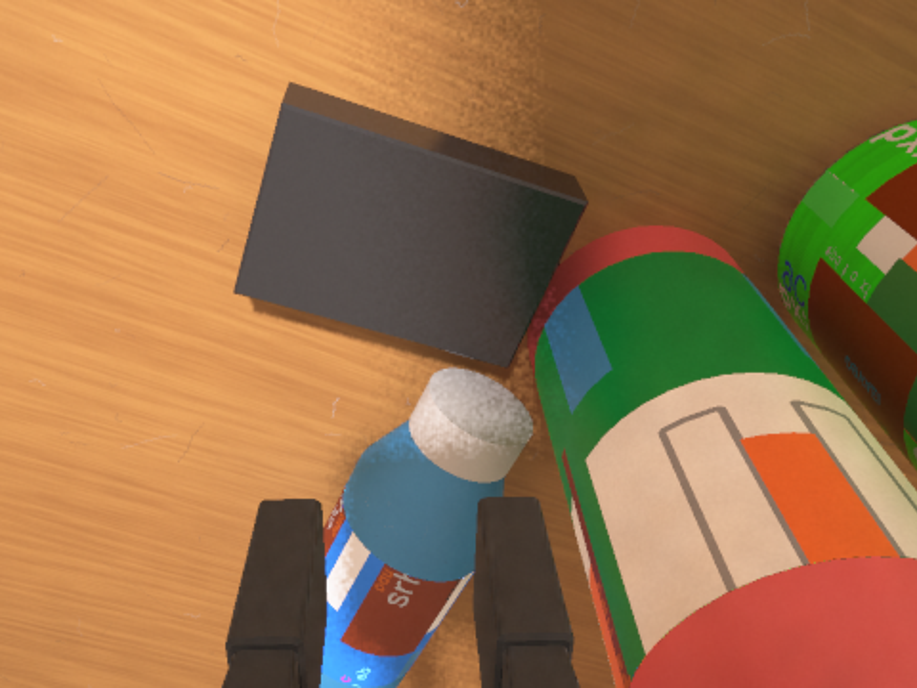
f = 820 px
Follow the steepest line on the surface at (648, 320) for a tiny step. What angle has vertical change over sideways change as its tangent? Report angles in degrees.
90 degrees

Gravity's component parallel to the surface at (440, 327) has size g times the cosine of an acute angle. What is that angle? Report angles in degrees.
90 degrees

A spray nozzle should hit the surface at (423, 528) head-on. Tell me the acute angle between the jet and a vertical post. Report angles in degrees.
27 degrees

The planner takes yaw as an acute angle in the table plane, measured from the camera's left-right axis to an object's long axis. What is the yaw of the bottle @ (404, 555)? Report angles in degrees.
65 degrees

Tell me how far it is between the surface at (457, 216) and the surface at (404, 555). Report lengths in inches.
3 inches

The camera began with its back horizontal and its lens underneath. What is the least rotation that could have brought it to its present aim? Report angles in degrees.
33 degrees

